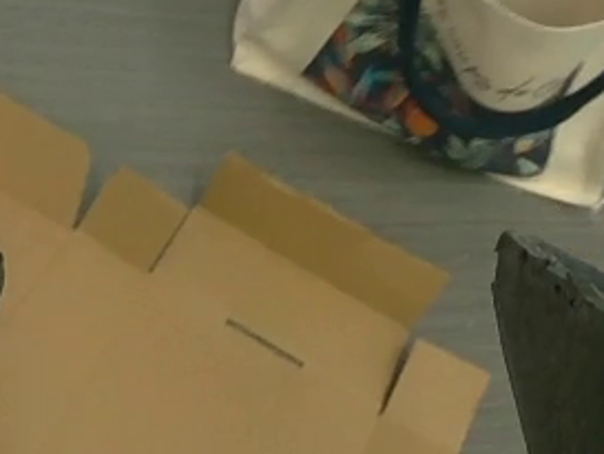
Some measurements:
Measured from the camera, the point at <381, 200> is 69.3 cm away.
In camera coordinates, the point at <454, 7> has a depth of 54.7 cm.
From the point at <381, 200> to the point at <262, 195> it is 12.1 cm.
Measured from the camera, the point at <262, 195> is 61.3 cm away.
